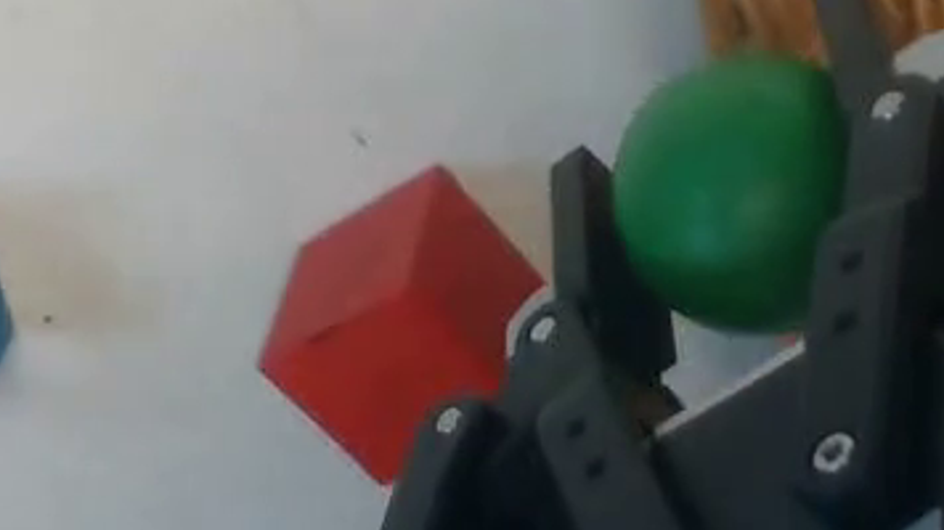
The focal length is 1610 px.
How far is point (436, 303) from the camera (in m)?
0.376
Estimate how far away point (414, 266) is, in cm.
37.5
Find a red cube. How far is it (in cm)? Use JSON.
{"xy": [401, 298], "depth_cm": 37.0}
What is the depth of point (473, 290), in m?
0.393
